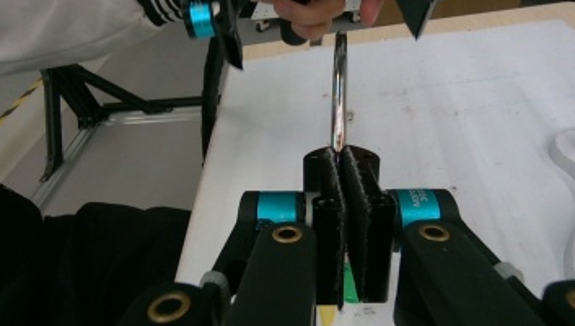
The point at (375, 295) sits 8.6 cm from the camera.
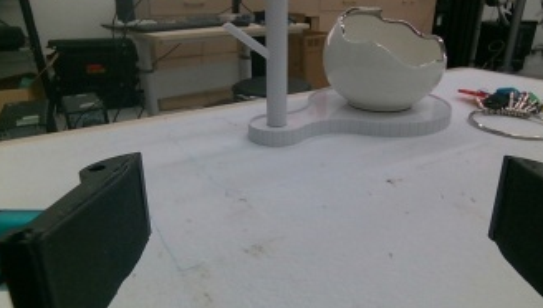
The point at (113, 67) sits 238.5 cm from the camera.
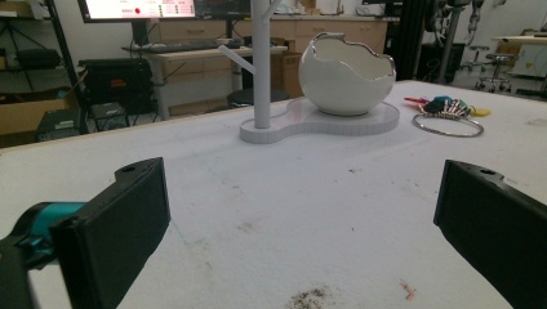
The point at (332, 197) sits 24.0 cm from the camera.
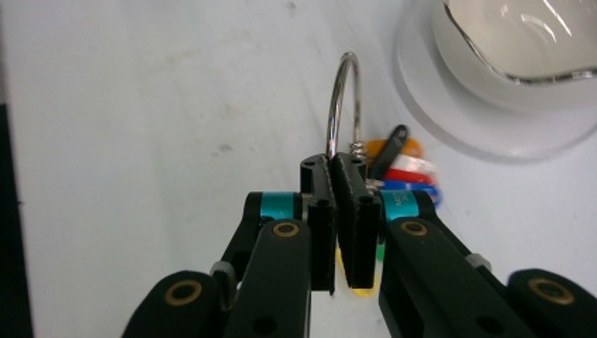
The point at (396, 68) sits 24.5 cm from the camera.
